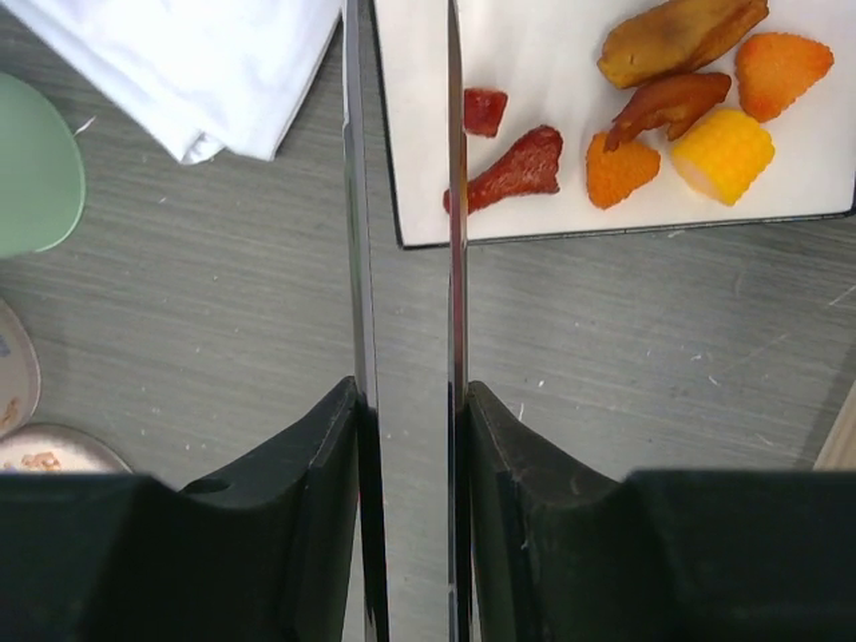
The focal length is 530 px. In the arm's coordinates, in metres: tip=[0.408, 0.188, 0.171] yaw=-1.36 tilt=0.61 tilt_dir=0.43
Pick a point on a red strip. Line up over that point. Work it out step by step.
Red strip: pixel (515, 167)
Where the gripper would land: (459, 280)
Gap right in the picture ≈ 0.027 m
Gap up in the picture ≈ 0.062 m
Picture right, in the arm's axes = (cos(yaw), sin(yaw)) = (cos(-1.36), sin(-1.36)) = (0.209, -0.978)
Picture up, in the arm's axes = (-sin(yaw), cos(yaw)) = (0.978, 0.209)
Move = gap right × picture right + gap up × picture up = 0.027 × (0.209, -0.978) + 0.062 × (0.978, 0.209) = (0.066, -0.013) m
Goal = tip + move = (0.408, 0.188) + (0.066, -0.013) = (0.474, 0.175) m
Distance to move = √(0.066² + (-0.013)²) = 0.067 m
Lined up to begin with (within 0.02 m)? 0.067 ≥ 0.02, so no
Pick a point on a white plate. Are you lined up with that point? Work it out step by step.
White plate: pixel (562, 54)
Where the gripper would land: (459, 280)
Gap right in the picture ≈ 0.048 m
Gap up in the picture ≈ 0.114 m
Picture right, in the arm's axes = (cos(yaw), sin(yaw)) = (cos(-1.36), sin(-1.36)) = (0.209, -0.978)
Picture up, in the arm's axes = (-sin(yaw), cos(yaw)) = (0.978, 0.209)
Move = gap right × picture right + gap up × picture up = 0.048 × (0.209, -0.978) + 0.114 × (0.978, 0.209) = (0.122, -0.023) m
Goal = tip + move = (0.408, 0.188) + (0.122, -0.023) = (0.530, 0.165) m
Distance to move = √(0.122² + (-0.023)²) = 0.124 m
Lined up (within 0.02 m)? 0.124 ≥ 0.02, so no
